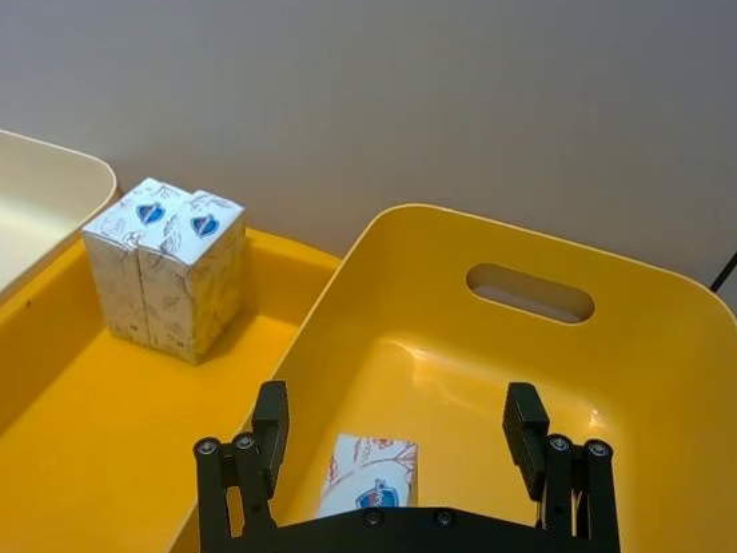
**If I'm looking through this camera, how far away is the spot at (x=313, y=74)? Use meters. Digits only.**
0.294

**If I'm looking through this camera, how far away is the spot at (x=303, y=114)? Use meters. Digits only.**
0.312

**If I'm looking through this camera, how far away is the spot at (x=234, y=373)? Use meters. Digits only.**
0.356

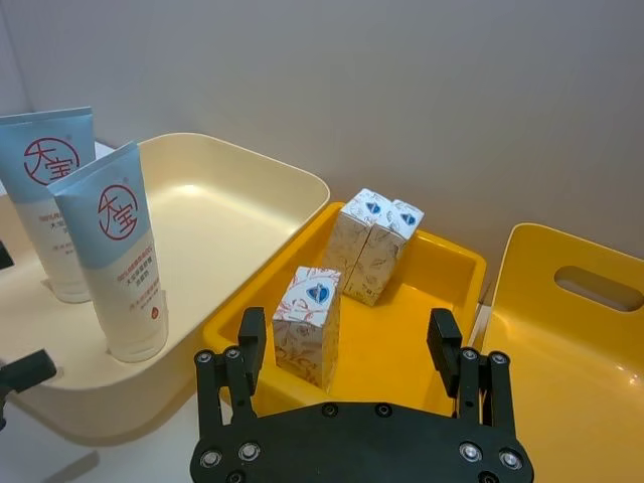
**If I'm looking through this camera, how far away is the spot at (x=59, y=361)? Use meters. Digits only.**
0.326

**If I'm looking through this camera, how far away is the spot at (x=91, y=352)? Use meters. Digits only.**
0.334

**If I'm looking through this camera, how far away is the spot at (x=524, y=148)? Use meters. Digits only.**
0.367

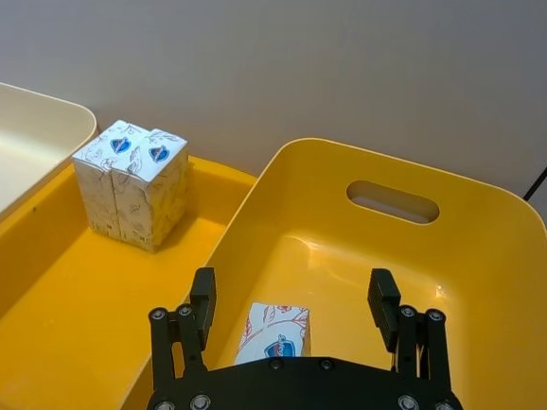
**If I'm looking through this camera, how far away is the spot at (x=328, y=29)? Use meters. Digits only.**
0.255

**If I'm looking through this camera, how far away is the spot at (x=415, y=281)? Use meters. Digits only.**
0.360

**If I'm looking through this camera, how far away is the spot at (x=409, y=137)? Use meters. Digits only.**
0.288

